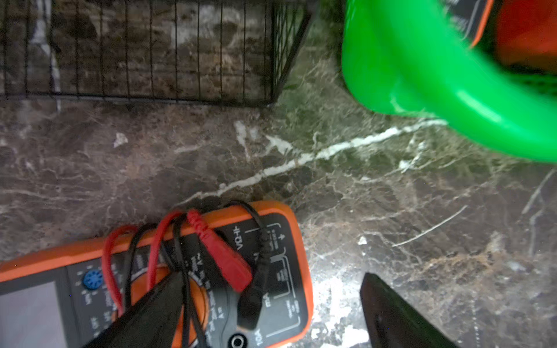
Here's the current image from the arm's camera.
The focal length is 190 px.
depth to the surface at column 133, row 193 ... 138 mm
depth reading for the surface at column 151, row 254 ... 100 mm
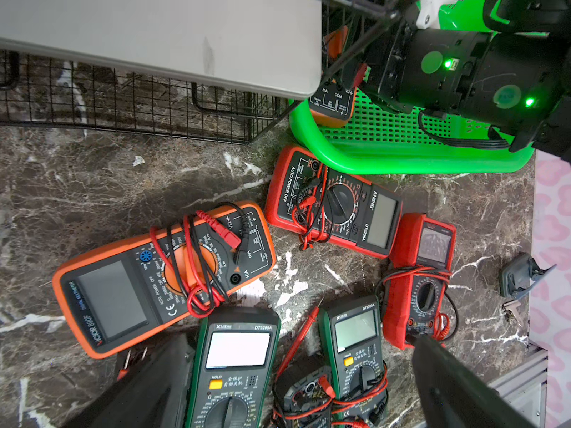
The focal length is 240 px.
depth to the surface at column 374, row 398 ... 319 mm
depth reading for the surface at column 569, row 82 ... 126 mm
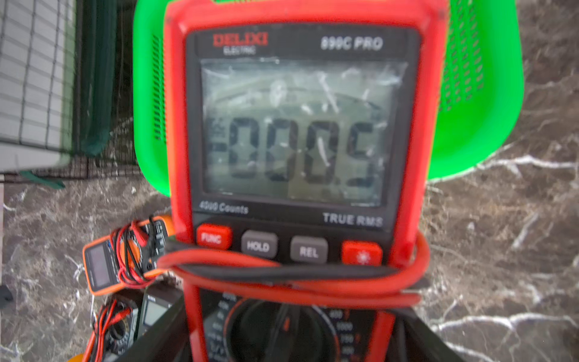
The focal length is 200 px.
depth to the surface at column 142, row 154 ... 237 mm
depth reading for the surface at column 508, row 243 ... 233 mm
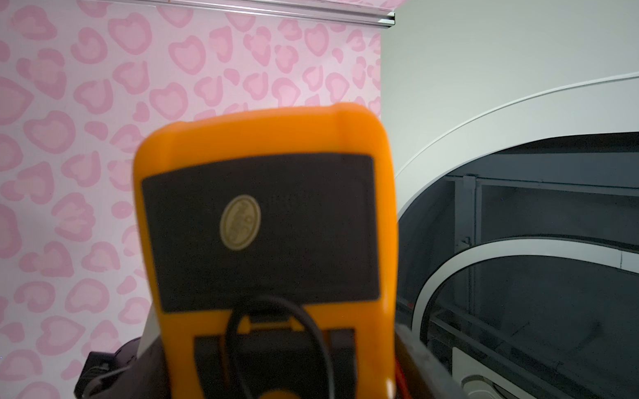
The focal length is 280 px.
depth to the surface at column 69, row 398 ... 502 mm
depth reading for the surface at column 324, row 145 ... 62 mm
